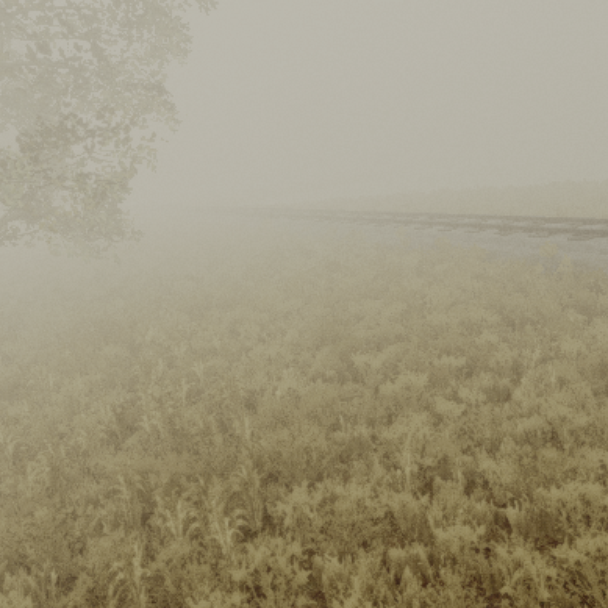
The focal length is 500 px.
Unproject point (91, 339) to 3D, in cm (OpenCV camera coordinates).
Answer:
(-468, 70, 1147)

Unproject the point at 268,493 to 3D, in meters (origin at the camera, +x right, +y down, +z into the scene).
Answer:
(-0.38, 2.00, 5.90)

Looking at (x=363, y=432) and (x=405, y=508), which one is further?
(x=363, y=432)

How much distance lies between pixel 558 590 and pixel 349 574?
1.67m

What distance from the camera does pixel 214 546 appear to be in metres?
5.00

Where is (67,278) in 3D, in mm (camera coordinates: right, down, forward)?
(-9370, -1142, 20284)

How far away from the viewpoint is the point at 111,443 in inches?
287

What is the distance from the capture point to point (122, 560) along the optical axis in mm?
4627

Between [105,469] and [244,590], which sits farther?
[105,469]

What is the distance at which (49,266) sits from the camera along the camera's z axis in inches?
891

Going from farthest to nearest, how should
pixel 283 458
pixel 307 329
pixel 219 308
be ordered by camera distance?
pixel 219 308 → pixel 307 329 → pixel 283 458

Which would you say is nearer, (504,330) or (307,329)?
(504,330)

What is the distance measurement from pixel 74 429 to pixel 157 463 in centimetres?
276

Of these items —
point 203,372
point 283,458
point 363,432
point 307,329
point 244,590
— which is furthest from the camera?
point 307,329

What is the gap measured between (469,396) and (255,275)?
31.8 feet

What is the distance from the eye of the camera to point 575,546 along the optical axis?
4472 mm

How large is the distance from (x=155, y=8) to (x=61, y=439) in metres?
10.9

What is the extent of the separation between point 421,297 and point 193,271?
9.13 m

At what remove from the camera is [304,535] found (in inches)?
221

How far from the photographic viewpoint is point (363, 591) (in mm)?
4501
